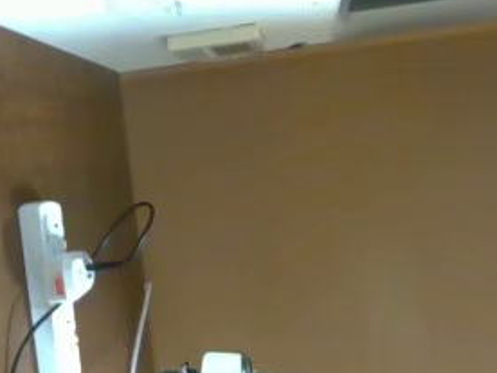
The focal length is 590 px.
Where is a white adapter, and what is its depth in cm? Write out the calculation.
Position in the image: (58, 276)
Edges: (29, 300), (83, 294)
Span in the image = sqrt((83 - 29)^2 + (300 - 294)^2) = 54 px
Physical span ≈ 5.9 cm
Depth = focal length * physical span / span in the image = 590 * 5.9 / 54 = 64.5 cm
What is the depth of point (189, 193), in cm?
100.3
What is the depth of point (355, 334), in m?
0.968
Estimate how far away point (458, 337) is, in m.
0.940
